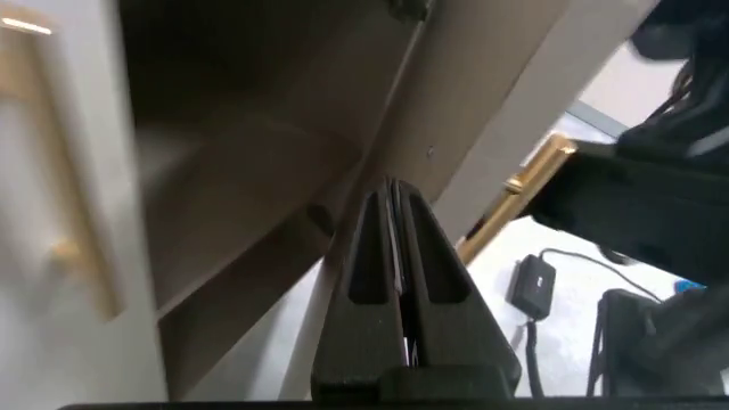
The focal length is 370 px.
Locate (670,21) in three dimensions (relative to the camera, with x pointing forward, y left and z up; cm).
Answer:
(16.7, -14.0, 8.6)

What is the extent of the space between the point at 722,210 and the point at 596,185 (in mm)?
49

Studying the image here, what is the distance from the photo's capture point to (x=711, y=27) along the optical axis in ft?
0.543

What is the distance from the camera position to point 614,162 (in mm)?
182

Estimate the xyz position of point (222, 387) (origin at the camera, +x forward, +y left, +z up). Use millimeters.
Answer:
(661, 253, -322)

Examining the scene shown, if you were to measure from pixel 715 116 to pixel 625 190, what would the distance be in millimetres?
49

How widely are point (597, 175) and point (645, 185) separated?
21 millimetres

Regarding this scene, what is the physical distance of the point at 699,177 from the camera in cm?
15.7

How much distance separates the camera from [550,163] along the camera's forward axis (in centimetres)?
18.8

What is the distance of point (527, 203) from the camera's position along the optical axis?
0.682 feet

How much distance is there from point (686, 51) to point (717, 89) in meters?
0.023

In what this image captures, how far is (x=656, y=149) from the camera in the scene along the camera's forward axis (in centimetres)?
17.3

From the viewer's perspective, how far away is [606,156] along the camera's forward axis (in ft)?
0.609

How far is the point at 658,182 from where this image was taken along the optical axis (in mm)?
168

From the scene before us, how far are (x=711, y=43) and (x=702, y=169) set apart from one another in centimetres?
5.9

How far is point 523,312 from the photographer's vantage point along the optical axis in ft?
3.059

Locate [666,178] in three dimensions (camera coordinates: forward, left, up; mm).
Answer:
(166, -138, 14)
